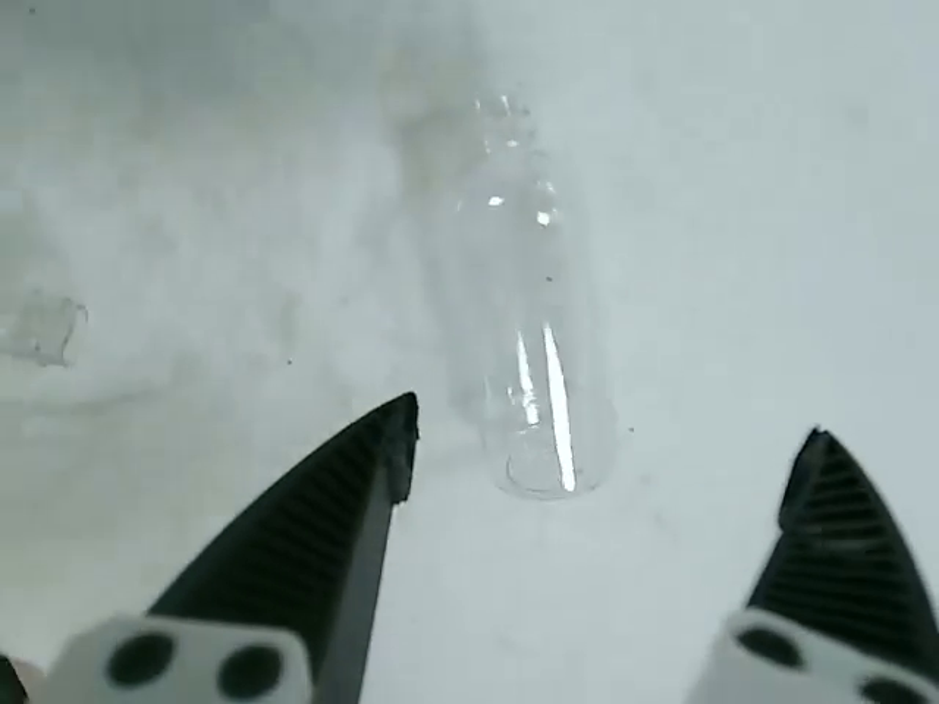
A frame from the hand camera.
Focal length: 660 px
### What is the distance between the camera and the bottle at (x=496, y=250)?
21.1 centimetres.

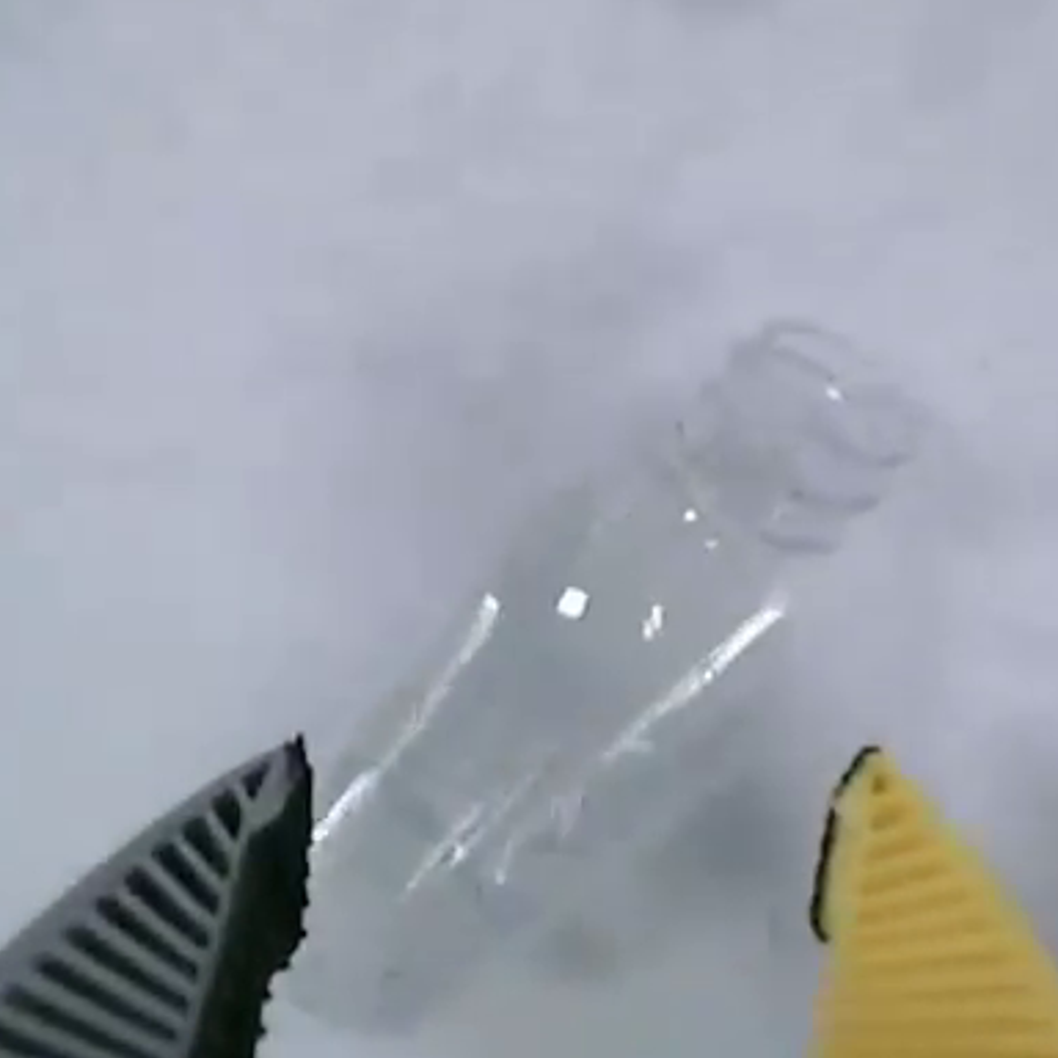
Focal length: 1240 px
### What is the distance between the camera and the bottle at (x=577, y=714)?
18.7 centimetres.

